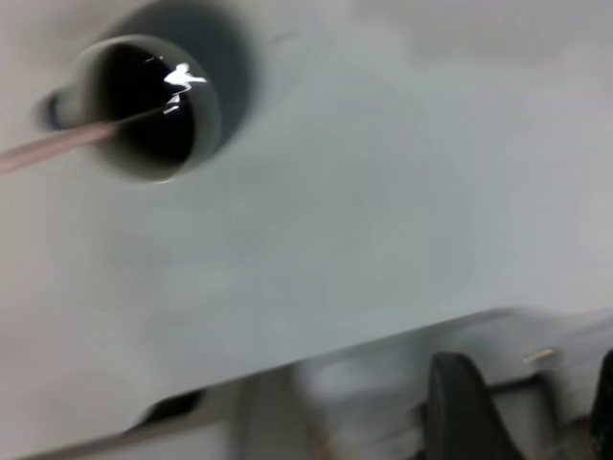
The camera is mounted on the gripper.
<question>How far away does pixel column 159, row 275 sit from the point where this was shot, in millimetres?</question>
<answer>486 millimetres</answer>
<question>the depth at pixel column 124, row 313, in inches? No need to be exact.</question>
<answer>20 inches</answer>
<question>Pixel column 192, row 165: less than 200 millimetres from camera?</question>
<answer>no</answer>
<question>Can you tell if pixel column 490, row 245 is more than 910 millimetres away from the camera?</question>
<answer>no</answer>
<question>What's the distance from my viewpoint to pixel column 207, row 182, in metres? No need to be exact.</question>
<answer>0.44 metres</answer>
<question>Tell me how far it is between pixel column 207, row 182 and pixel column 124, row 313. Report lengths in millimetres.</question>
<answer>156 millimetres</answer>
